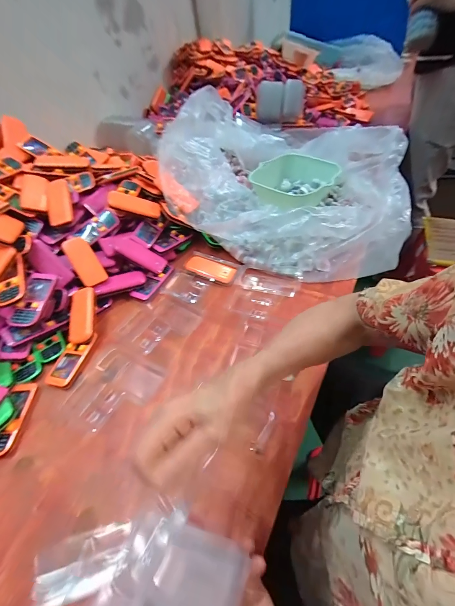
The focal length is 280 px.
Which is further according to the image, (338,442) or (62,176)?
(62,176)

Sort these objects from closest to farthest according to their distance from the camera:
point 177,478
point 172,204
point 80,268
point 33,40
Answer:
point 177,478 < point 80,268 < point 172,204 < point 33,40

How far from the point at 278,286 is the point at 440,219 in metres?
0.808

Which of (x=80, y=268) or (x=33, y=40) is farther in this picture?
(x=33, y=40)

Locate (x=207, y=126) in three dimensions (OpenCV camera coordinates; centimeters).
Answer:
(-5.0, -44.8, 70.2)

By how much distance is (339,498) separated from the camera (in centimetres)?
34.2

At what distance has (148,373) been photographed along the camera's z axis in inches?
17.64

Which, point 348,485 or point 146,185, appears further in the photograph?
point 146,185

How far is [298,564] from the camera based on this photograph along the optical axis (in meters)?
0.402

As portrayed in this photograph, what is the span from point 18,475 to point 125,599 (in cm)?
24.2

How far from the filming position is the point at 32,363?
47.4 centimetres

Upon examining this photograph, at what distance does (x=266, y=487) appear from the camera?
0.343 meters

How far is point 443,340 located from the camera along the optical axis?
220 mm

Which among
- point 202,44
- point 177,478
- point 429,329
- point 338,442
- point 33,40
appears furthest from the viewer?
point 202,44

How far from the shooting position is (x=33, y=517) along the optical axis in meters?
0.346

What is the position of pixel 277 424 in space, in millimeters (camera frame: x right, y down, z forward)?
(69, 170, 388)

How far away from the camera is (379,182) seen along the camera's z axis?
2.035 ft

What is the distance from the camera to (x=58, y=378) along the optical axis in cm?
45.2

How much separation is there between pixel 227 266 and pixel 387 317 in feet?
1.162

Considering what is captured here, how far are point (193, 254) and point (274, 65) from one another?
120.0 centimetres

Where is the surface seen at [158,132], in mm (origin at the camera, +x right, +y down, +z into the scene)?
(-199, -492, 803)

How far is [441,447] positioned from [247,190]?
1.842ft

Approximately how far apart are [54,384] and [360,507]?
0.447 m
